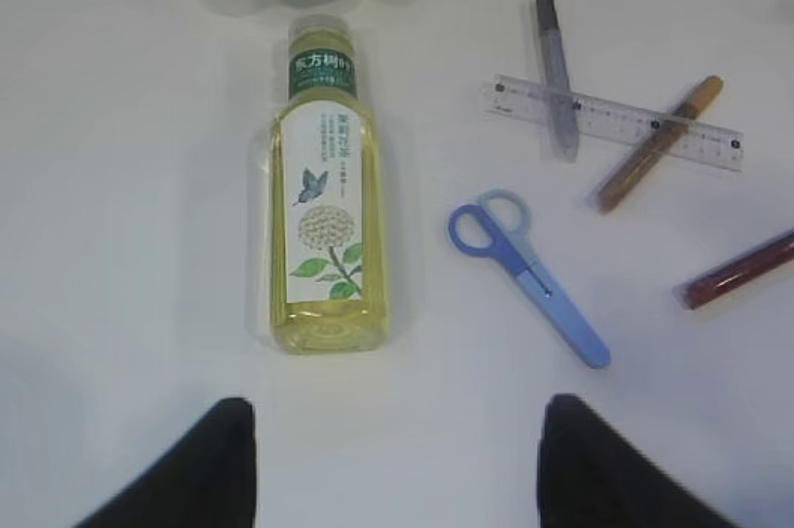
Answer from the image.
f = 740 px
After img = np.fliplr(img), which side of the bottle @ (327, 281) is the blue scissors on, left or right? -> Left
Trimming the picture from its left side, which would disappear sooner: the blue scissors or the bottle @ (327, 281)? -> The bottle
